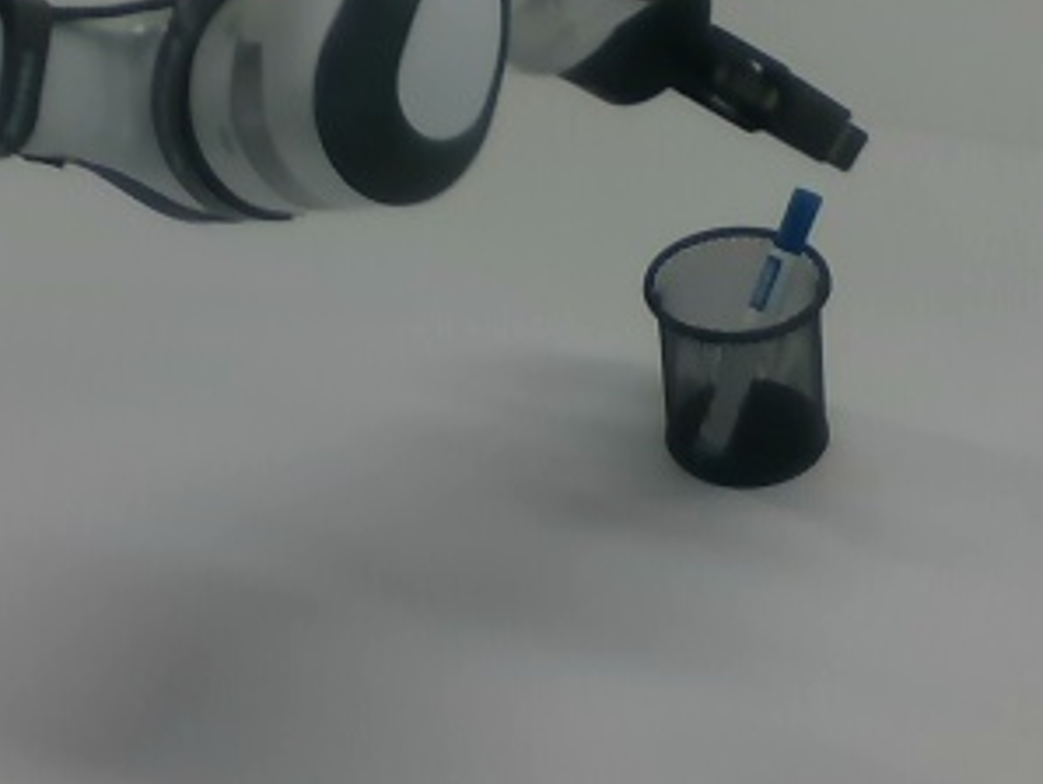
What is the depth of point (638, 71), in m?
0.908
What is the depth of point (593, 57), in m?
0.900
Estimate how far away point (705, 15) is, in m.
0.916
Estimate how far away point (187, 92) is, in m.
0.826
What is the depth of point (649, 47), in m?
0.902
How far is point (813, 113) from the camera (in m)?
0.928
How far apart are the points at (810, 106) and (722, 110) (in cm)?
4.4
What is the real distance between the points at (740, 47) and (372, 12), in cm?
23.6
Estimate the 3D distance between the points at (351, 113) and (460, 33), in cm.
5.4
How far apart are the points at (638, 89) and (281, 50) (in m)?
0.199
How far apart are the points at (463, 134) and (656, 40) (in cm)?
14.1
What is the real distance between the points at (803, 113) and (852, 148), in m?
0.071
